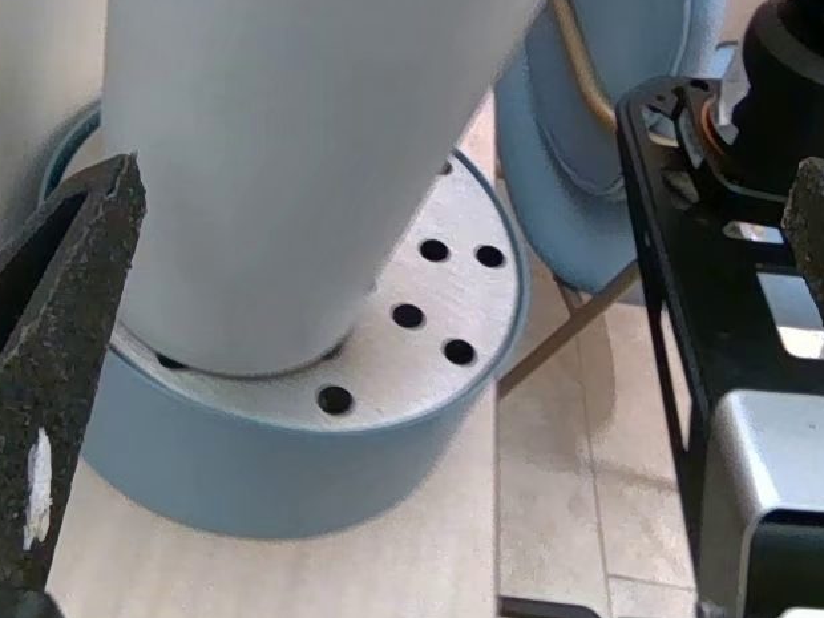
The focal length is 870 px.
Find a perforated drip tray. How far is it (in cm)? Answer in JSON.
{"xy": [279, 473], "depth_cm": 18.6}
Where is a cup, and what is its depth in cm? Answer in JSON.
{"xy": [319, 64], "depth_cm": 12.2}
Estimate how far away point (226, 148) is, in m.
0.136
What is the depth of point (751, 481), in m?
0.317
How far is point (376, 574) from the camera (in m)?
0.209
